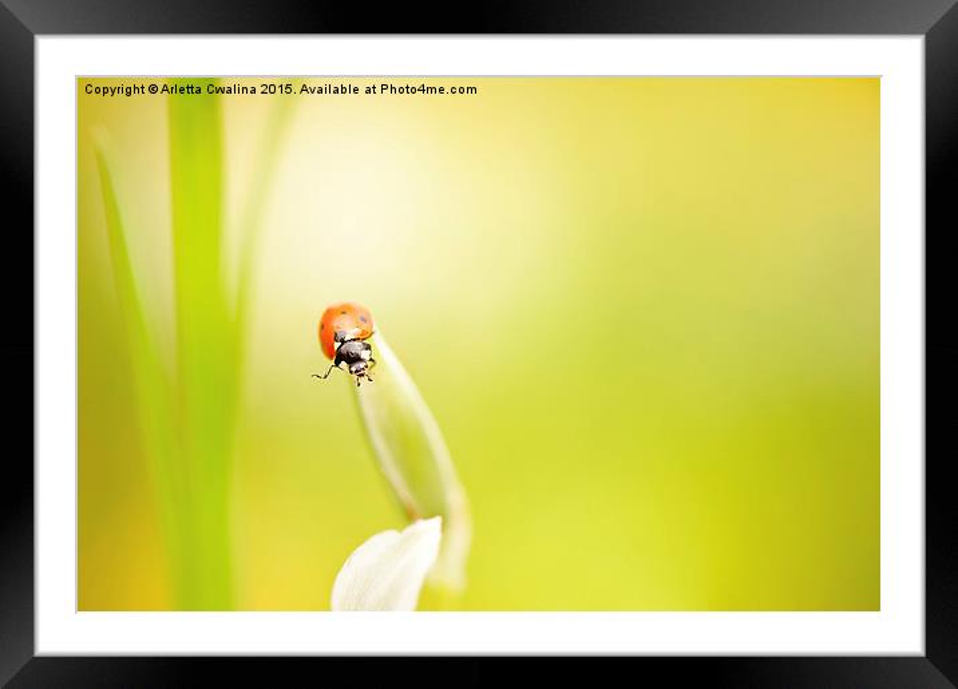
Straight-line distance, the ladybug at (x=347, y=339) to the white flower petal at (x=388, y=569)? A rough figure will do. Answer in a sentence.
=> The segment joining the ladybug at (x=347, y=339) and the white flower petal at (x=388, y=569) has a length of 2 cm.
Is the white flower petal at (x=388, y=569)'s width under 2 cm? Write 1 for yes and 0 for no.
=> 1
